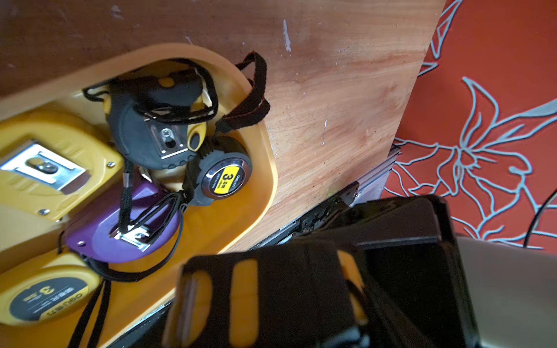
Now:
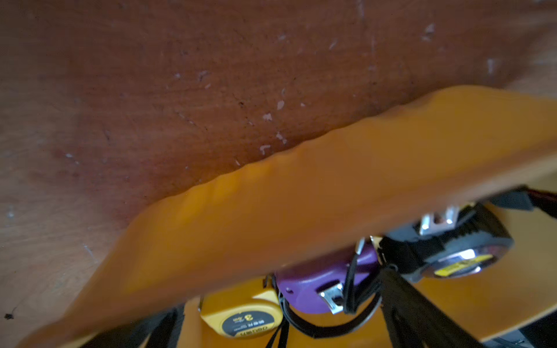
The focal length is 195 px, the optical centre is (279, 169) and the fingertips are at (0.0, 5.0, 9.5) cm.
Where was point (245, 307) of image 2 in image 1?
[35, 279]
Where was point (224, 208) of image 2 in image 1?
out of view
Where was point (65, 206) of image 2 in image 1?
out of view
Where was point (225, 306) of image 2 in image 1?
[6, 287]
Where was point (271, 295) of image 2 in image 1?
[71, 258]
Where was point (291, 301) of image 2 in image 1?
[91, 254]
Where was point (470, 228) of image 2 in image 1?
[208, 150]
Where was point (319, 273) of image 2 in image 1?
[102, 218]
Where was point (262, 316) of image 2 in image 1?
[66, 283]
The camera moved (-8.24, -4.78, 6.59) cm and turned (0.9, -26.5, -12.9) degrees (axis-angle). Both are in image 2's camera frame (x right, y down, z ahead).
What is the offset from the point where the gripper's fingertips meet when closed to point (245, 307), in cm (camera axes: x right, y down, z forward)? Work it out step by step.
Same point in image 1: (35, 279)
Lens distortion: small
Corrected for the turn = (35, 279) rotated by (-0.9, 26.5, 12.9) degrees = (177, 216)
Parallax in y = 216 - 307 = -91 px
Pixels from centre = 216 - 169 = 47 px
Depth = (focal length * move down - pixels from centre * move ahead) / parallax = (195 * (-4.78) - 47 * 6.59) / (-91) = (-932.1 - 309.73) / (-91) = -1241.83 / (-91) = 13.6 cm
Right of the camera: about -2.4 cm
Down from the camera: about 9.0 cm
From the fingertips = (right, down, depth) - fingertips = (-2.4, 9.0, 13.6) - (0.0, 5.0, 9.5) = (-2.4, 4.0, 4.1) cm
Between the fingers? no
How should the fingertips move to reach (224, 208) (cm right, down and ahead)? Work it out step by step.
Same point in image 1: out of view, so can't triangulate
Estimated depth: about 8.6 cm
Right of the camera = (x - centre x) * depth / focal length = (224 - 279) * 8.6 / 195 = -2.4 cm
Down from the camera = (y - centre y) * depth / focal length = (208 - 169) * 8.6 / 195 = 1.7 cm
From the fingertips = (right, down, depth) - fingertips = (-2.4, 1.7, 8.6) - (0.0, 5.0, 9.5) = (-2.4, -3.3, -0.9) cm
Between the fingers? no
